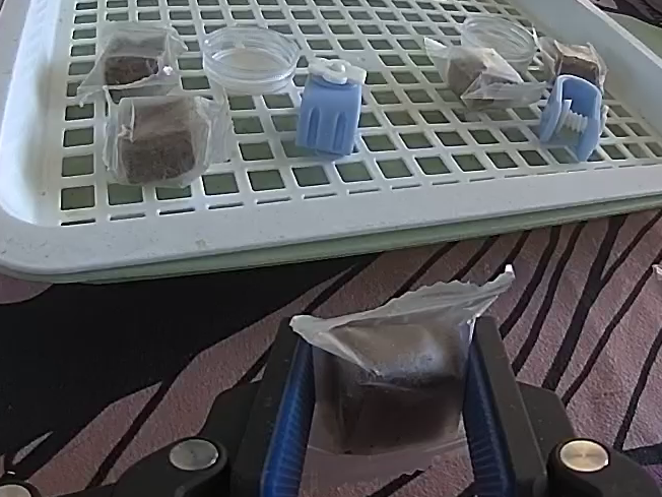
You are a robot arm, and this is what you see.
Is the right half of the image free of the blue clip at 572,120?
No
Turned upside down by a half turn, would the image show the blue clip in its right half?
No
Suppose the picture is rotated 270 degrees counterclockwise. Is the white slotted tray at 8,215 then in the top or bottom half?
Top
